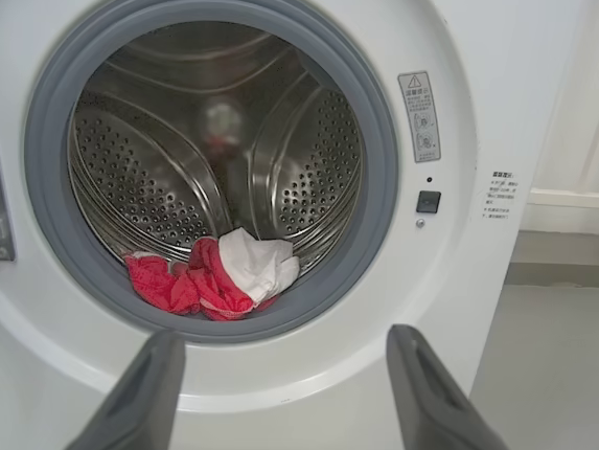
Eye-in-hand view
camera depth of the white washing machine at (531, 98) (cm) ... 45.0
less depth (point (400, 8) vs point (571, 222)) ... point (400, 8)
measured depth of point (164, 175) (cm) ... 80.9
distance camera to point (386, 36) (cm) ... 43.0
point (573, 434) depth (from camera) (cm) ... 85.1
point (71, 50) distance to camera (cm) ... 40.2
point (6, 171) depth (from camera) (cm) ... 43.0
